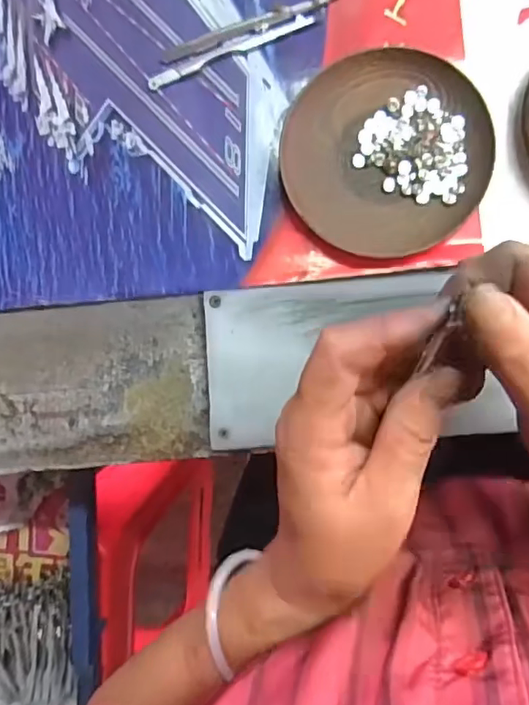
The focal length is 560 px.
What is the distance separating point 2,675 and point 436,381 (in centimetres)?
52.1

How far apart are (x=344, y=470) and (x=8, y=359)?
0.234m

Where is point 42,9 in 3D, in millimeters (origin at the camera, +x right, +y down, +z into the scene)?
(-138, -212, 338)

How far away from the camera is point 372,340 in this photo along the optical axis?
0.201m

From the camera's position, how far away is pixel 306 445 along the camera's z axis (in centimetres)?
21.7

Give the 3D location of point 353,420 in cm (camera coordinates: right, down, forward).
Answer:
(3.5, 2.7, 22.7)

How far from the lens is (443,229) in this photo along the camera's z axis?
0.319m

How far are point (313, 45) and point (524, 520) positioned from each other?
0.286 metres

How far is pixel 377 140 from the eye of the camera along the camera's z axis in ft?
1.057

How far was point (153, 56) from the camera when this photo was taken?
33.5 cm

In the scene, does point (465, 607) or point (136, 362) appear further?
point (136, 362)

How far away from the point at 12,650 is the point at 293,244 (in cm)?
45.0

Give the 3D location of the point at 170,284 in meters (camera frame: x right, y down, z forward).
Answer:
(-0.057, -0.042, 0.340)

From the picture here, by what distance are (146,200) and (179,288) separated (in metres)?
0.058

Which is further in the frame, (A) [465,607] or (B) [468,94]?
(B) [468,94]

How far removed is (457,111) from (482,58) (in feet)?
0.132

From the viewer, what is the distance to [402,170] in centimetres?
32.1

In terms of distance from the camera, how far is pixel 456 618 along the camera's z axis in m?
0.230

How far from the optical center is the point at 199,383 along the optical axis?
344 mm

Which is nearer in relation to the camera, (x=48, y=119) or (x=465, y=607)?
(x=465, y=607)

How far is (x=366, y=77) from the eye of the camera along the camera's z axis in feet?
1.056
